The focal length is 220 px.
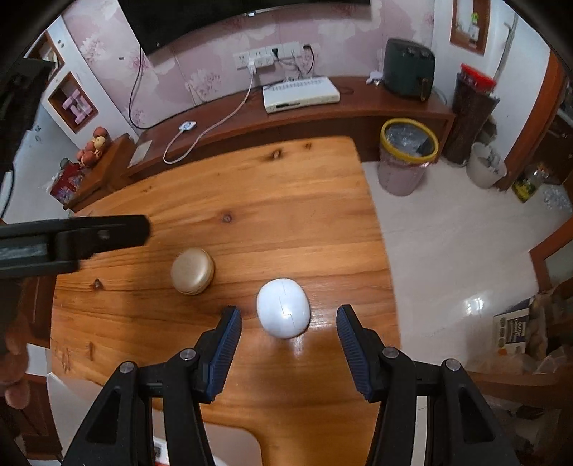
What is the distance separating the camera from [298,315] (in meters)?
0.180

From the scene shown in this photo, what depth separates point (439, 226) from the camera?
0.866m

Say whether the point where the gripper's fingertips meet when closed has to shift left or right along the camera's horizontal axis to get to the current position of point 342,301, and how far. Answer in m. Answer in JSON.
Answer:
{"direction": "right", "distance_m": 0.048}

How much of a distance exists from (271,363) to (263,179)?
0.704 ft

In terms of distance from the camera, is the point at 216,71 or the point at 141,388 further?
the point at 216,71

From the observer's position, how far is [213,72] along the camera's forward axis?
802 mm

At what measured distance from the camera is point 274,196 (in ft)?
0.846

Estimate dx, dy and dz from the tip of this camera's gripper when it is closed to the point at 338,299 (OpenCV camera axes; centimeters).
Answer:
(4.5, 0.7, 7.2)

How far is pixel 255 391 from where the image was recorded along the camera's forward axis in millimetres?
177

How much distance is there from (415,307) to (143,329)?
0.876m

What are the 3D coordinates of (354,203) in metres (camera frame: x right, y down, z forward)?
(0.072, -0.056, 0.238)

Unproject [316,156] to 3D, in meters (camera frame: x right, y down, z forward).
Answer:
(0.035, -0.130, 0.275)

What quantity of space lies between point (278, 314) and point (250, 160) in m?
0.216

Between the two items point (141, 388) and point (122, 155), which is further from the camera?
point (122, 155)

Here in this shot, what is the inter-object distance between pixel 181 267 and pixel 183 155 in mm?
860

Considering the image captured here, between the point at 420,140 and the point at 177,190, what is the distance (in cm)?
94.6

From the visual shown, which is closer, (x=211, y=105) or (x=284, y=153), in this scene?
(x=284, y=153)

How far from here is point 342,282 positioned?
20.7cm

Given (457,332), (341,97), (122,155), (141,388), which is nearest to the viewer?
(141,388)

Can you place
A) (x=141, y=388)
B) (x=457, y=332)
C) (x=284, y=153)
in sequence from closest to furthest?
(x=141, y=388), (x=284, y=153), (x=457, y=332)

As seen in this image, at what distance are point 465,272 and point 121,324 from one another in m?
1.151

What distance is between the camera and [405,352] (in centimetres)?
70.1

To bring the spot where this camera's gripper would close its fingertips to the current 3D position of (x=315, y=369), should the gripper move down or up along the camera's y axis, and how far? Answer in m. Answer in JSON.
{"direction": "down", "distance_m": 0.067}

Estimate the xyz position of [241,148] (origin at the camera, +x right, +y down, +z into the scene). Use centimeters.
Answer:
(-21.5, -46.6, 89.4)

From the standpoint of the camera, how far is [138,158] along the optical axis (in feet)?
2.909

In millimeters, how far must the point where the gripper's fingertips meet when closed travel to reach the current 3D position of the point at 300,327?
57

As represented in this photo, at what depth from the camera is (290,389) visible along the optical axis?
17.4cm
